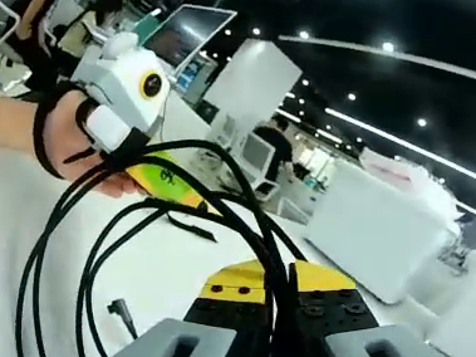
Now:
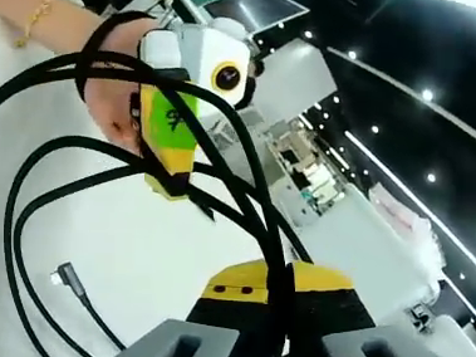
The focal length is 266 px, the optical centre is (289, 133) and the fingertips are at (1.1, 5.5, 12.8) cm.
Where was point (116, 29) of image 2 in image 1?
[53, 108]
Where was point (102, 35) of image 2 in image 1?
[46, 120]
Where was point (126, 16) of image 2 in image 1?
[58, 93]
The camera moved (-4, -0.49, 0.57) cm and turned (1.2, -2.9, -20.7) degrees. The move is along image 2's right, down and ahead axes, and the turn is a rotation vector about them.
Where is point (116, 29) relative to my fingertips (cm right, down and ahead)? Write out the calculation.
Same point in image 1: (53, 108)
Lens distortion: too large to triangulate
Depth by eye ≈ 17.2 cm
Right of the camera ≈ -14.3 cm
Down from the camera ≈ -8.5 cm
From the fingertips = (right, down, depth) − fingertips = (-14.3, -8.5, 17.2) − (1.1, 5.5, 12.8) = (-15.4, -14.0, 4.4) cm
Between the fingers? no
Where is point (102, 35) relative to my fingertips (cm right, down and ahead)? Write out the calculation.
Same point in image 1: (46, 120)
Lens distortion: too large to triangulate
Depth by eye ≈ 17.0 cm
Right of the camera ≈ -15.6 cm
Down from the camera ≈ -8.1 cm
From the fingertips = (right, down, depth) − fingertips = (-15.6, -8.1, 17.0) − (1.1, 5.5, 12.8) = (-16.7, -13.6, 4.2) cm
Between the fingers? no
